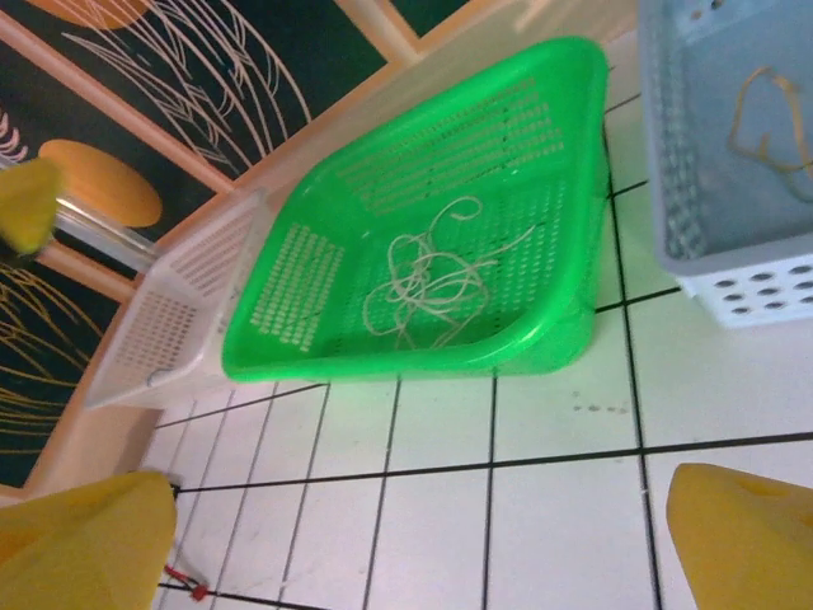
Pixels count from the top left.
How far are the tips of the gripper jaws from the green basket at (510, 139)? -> 401 mm from the fingertips.
